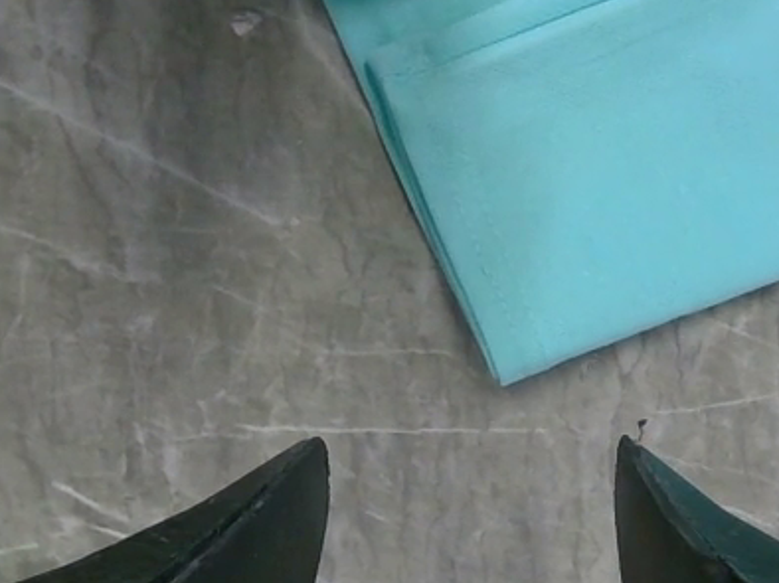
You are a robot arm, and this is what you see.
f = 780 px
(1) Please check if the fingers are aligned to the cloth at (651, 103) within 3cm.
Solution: no
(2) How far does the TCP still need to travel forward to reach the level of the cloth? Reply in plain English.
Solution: Approx. 11.3cm.
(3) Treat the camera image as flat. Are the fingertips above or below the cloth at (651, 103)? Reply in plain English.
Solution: In the camera image, the fingertips are below the cloth at (651, 103).
